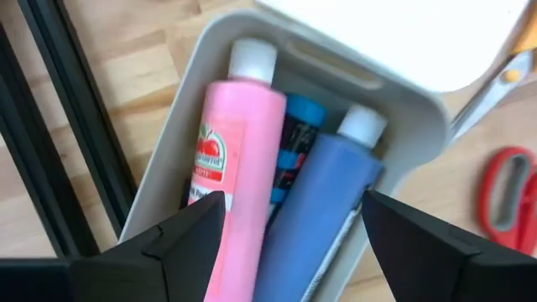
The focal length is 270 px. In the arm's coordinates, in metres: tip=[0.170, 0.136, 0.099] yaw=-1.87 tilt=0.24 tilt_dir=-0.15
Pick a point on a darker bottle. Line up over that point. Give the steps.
Darker bottle: at (295, 138)
Going straight down, the gripper lands at: (290, 169)
Error right in the picture ~ 0.004 m
Error up in the picture ~ 0.021 m
Picture right, in the arm's axes = (cos(yaw), sin(yaw)) = (cos(-1.87), sin(-1.87)) = (-0.295, -0.956)
Picture up, in the arm's axes = (-sin(yaw), cos(yaw)) = (0.956, -0.295)
Move = error right * picture right + error up * picture up = 0.004 * (-0.295, -0.956) + 0.021 * (0.956, -0.295) = (0.019, -0.010) m
Target = tip + move = (0.170, 0.136) + (0.019, -0.010) = (0.189, 0.126) m
Distance to move = sqrt(0.019**2 + (-0.010)**2) = 0.021 m
Lined up already (within 0.02 m)? 0.021 >= 0.02, so no
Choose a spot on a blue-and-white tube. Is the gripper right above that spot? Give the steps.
Blue-and-white tube: at (323, 210)
Going straight down, the gripper lands at: (290, 169)
Error right in the picture ~ 0.021 m
Error up in the picture ~ -0.023 m
Picture right, in the arm's axes = (cos(yaw), sin(yaw)) = (cos(-1.87), sin(-1.87)) = (-0.295, -0.956)
Picture up, in the arm's axes = (-sin(yaw), cos(yaw)) = (0.956, -0.295)
Move = error right * picture right + error up * picture up = 0.021 * (-0.295, -0.956) + (-0.023) * (0.956, -0.295) = (-0.028, -0.013) m
Target = tip + move = (0.170, 0.136) + (-0.028, -0.013) = (0.142, 0.123) m
Distance to move = sqrt((-0.028)**2 + (-0.013)**2) = 0.031 m
Lined up (within 0.02 m)? 0.031 >= 0.02, so no
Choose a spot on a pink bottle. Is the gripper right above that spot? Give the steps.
Pink bottle: at (235, 160)
Going straight down, the gripper lands at: (290, 169)
Error right in the picture ~ -0.031 m
Error up in the picture ~ 0.011 m
Picture right, in the arm's axes = (cos(yaw), sin(yaw)) = (cos(-1.87), sin(-1.87)) = (-0.295, -0.956)
Picture up, in the arm's axes = (-sin(yaw), cos(yaw)) = (0.956, -0.295)
Move = error right * picture right + error up * picture up = -0.031 * (-0.295, -0.956) + 0.011 * (0.956, -0.295) = (0.020, 0.026) m
Target = tip + move = (0.170, 0.136) + (0.020, 0.026) = (0.190, 0.162) m
Distance to move = sqrt(0.020**2 + 0.026**2) = 0.033 m
Lined up (within 0.02 m)? 0.033 >= 0.02, so no
